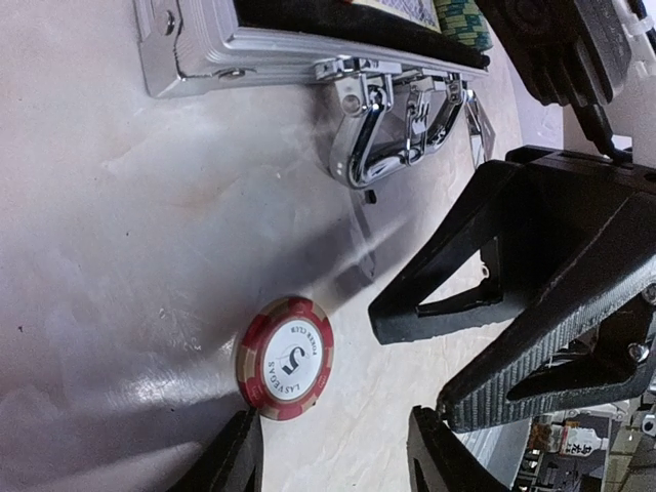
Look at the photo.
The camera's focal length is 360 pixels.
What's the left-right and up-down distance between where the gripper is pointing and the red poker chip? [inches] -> Left: 0.5 inches / up: 0.5 inches.
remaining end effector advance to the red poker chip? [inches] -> Roughly 0.8 inches.
